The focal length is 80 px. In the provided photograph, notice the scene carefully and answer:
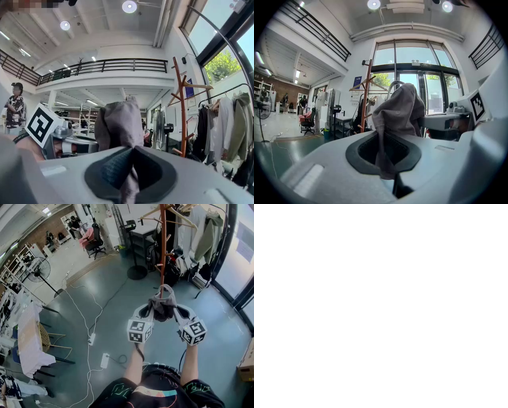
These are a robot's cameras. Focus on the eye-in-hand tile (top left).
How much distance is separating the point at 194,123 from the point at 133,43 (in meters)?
4.110

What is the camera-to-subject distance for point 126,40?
10.283ft

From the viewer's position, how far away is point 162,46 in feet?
10.057

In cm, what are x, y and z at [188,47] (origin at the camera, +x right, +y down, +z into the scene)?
(168.8, -159.7, 148.8)

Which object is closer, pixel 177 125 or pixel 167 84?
pixel 177 125

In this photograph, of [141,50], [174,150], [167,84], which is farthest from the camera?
[141,50]

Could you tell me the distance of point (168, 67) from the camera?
2677 mm

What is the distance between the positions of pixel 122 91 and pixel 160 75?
5.373ft

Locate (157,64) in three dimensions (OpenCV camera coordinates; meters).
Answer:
(1.208, -1.529, 2.786)

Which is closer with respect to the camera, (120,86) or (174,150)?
(174,150)

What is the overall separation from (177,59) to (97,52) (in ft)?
11.680

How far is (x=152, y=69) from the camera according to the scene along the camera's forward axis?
8.993ft

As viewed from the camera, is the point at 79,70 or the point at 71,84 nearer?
the point at 71,84

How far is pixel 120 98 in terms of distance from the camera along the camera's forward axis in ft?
14.718

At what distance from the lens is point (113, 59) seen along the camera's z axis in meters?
2.980

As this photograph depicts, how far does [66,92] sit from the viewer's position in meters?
3.844

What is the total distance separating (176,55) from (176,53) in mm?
67

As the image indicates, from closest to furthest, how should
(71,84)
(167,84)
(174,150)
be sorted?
(174,150)
(167,84)
(71,84)

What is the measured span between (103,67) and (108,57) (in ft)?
2.218

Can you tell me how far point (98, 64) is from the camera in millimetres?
3055

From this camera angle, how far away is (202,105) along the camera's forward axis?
912 mm

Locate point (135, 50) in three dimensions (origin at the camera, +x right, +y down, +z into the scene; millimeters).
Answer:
(378, -2415, 3182)

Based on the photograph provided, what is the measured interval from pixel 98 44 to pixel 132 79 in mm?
2837
